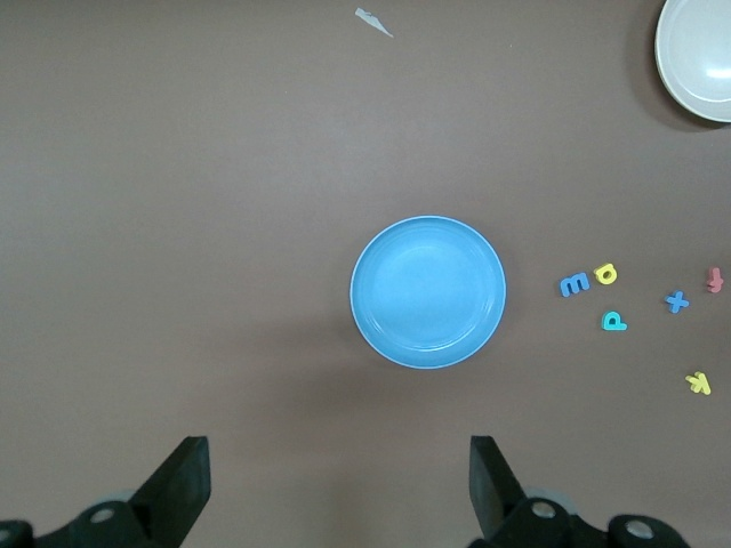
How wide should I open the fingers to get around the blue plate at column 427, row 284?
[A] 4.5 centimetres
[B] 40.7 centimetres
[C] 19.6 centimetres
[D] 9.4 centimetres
[C] 19.6 centimetres
